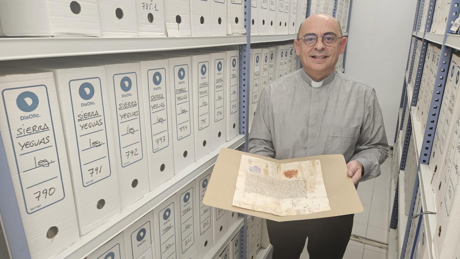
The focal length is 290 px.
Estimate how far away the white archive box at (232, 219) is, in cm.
156.2
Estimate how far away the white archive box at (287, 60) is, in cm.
199.4
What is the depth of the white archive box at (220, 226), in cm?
143.4
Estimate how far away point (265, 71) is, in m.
1.709
